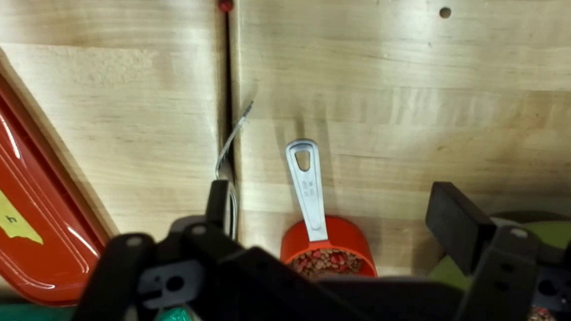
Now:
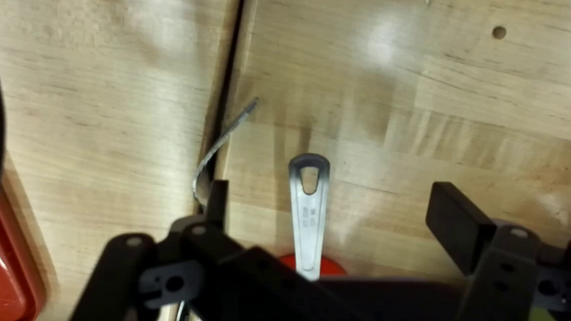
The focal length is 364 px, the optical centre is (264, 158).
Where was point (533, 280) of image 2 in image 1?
on the gripper
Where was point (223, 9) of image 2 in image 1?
[214, 37]
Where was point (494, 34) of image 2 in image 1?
[441, 15]
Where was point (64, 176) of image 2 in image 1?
[124, 181]
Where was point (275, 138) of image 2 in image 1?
[275, 129]
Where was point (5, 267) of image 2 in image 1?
[96, 253]
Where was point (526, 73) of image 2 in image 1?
[478, 41]
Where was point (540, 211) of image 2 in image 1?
[521, 155]
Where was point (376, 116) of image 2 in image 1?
[354, 98]
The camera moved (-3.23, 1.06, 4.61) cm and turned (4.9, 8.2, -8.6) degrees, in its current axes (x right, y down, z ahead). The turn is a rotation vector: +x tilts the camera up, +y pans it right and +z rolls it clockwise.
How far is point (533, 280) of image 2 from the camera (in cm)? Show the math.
Same point in image 1: it moves with the camera, so can't triangulate
Estimated depth ≈ 8.7 cm
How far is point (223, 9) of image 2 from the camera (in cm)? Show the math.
Same point in image 1: (214, 37)
Lens distortion: small
Corrected for the turn = (214, 37) rotated by (-4.9, -8.2, 8.6) degrees = (178, 58)
Disparity in y = 58 − 9 = 49 px
Pixels from centre = 58 − 158 = -100 px
Depth = (focal length × move down − pixels from centre × move ahead) / disparity = (364 × 1.06 − (-100) × 4.61) / 49 = (385.84 − (-461)) / 49 = 846.84 / 49 = 17.3 cm
